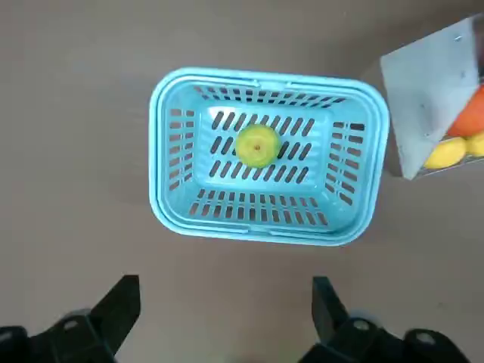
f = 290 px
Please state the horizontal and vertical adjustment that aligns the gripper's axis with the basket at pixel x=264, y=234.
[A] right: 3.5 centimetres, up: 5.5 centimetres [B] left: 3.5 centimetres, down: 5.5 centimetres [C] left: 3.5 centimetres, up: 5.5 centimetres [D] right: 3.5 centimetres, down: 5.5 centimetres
[D] right: 3.5 centimetres, down: 5.5 centimetres
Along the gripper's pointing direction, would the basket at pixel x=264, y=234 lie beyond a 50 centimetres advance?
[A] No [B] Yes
[A] No
